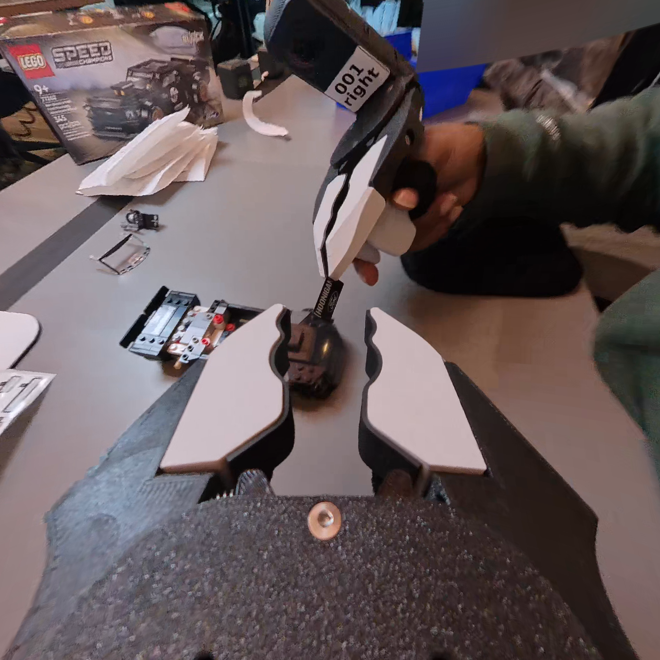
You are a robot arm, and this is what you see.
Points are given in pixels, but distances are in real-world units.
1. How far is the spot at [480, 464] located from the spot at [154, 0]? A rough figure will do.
~387 centimeters
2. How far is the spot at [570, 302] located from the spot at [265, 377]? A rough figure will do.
~33 centimeters
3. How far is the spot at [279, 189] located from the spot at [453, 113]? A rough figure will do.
~47 centimeters
